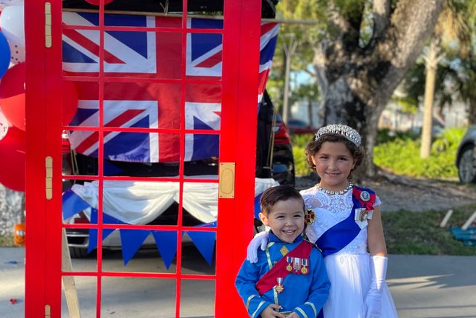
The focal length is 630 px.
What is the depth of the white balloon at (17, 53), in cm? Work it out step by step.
Edge pixels: (11, 40), (15, 64)
Actual span ≈ 15.6 cm
Apparent span = √((15 - 11)² + (64 - 40)²) = 24 px
Distance = focal length × actual span / apparent span = 630 × 15.6 / 24 = 409.5 cm
